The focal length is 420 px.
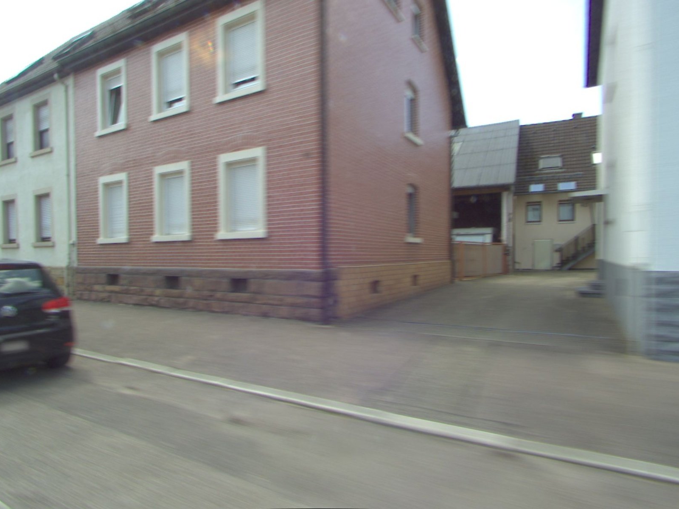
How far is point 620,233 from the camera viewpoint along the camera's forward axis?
8.70 metres

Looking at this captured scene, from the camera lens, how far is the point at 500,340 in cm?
683

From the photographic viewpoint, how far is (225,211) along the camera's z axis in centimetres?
933

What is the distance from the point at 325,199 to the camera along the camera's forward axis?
810 cm

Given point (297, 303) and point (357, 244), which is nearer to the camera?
point (297, 303)

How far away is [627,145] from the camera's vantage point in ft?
25.5

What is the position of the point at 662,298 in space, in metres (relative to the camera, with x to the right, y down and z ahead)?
(4.08, 0.54, 5.50)

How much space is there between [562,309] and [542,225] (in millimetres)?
18110

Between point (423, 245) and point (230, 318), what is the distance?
725cm

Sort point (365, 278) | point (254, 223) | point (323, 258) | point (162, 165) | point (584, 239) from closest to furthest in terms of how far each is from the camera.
1. point (323, 258)
2. point (254, 223)
3. point (365, 278)
4. point (162, 165)
5. point (584, 239)

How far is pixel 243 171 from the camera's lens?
30.5 feet

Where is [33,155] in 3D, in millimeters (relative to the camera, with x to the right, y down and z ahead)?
(-10342, -3242, 13616)

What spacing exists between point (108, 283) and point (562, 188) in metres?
24.7

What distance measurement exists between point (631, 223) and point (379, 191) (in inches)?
205

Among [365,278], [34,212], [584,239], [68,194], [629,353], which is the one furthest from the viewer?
[584,239]

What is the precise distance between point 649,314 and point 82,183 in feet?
45.4

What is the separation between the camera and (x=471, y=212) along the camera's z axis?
2799 cm

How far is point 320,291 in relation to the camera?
8019 millimetres

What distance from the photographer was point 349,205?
9.15m

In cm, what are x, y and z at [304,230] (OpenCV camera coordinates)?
(-69, -46, 826)

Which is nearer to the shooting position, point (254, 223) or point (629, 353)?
point (629, 353)

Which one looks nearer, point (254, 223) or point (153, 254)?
point (254, 223)

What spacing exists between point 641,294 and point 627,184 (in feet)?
9.60
